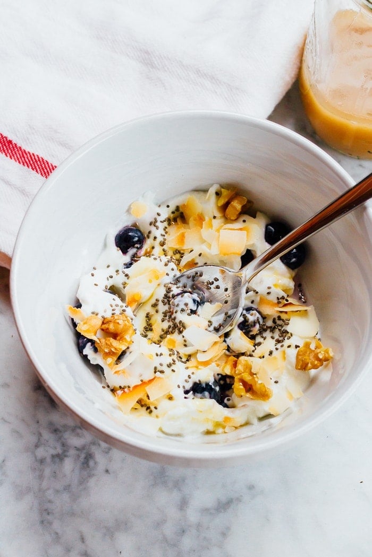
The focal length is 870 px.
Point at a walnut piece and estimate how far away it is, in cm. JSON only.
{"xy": [115, 337], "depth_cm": 37.2}
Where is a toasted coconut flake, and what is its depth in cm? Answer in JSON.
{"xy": [132, 396], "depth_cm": 36.7}
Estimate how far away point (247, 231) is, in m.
0.398
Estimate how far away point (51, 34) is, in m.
0.454
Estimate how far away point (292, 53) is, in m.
0.446
